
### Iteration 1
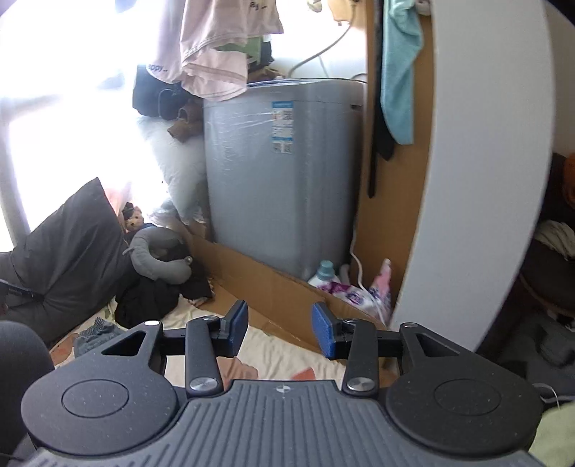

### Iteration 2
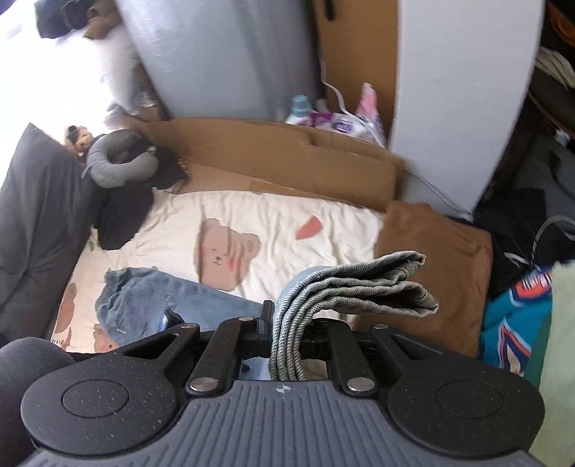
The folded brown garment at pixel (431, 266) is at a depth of 18.0 inches.
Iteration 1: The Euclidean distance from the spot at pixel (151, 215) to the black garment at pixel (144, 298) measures 15.2 inches.
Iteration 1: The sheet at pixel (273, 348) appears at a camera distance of 31.7 inches.
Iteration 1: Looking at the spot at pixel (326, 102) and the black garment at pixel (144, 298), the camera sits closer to the spot at pixel (326, 102).
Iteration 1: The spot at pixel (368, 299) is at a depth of 27.5 inches.
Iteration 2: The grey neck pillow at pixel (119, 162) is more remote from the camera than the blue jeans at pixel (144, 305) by 7.5 inches.
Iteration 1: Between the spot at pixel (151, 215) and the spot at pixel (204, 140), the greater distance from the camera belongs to the spot at pixel (151, 215).
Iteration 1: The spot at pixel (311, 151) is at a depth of 27.0 inches.
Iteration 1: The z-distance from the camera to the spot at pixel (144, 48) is 29.4 inches.
